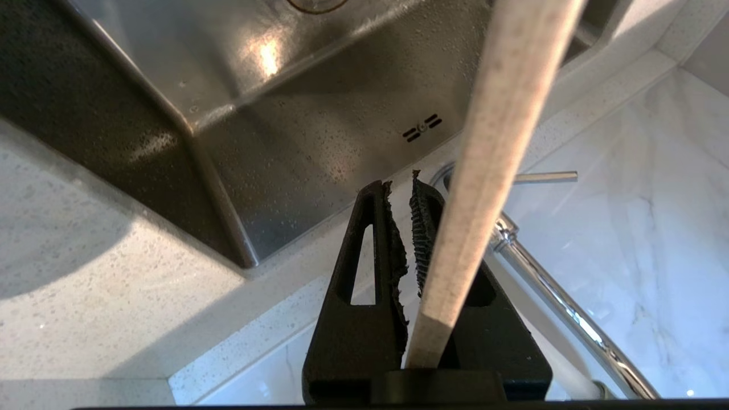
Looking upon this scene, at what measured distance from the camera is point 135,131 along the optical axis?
309 millimetres

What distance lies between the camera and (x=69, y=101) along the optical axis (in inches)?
8.84

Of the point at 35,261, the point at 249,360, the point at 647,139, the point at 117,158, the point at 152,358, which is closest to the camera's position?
the point at 35,261

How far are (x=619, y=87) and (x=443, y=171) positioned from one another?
342 mm

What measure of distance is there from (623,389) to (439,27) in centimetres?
45.8

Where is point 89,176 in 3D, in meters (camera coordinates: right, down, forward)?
(-0.149, -0.016, 0.198)

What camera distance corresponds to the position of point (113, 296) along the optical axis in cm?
26.4

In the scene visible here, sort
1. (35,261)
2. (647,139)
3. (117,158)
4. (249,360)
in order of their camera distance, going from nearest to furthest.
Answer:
1. (35,261)
2. (117,158)
3. (249,360)
4. (647,139)

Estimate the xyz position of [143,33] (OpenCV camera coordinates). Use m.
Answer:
(-0.210, -0.164, 0.347)

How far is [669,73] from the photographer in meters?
0.55

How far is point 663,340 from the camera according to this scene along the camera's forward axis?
40.3cm

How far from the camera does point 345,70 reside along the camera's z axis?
0.47 metres

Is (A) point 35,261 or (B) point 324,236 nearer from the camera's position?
(A) point 35,261

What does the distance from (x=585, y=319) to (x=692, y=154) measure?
32.0 centimetres

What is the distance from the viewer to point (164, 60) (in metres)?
0.38

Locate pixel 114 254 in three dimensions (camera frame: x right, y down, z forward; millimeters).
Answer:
(-161, 32, 235)

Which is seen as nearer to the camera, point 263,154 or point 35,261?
point 35,261

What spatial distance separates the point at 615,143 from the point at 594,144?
1.16 inches

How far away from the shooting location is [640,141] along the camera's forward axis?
20.06 inches

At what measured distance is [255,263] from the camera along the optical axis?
389 mm

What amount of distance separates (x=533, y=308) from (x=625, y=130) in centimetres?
30.6

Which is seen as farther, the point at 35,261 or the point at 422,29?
the point at 422,29

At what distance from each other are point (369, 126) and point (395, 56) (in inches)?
4.33
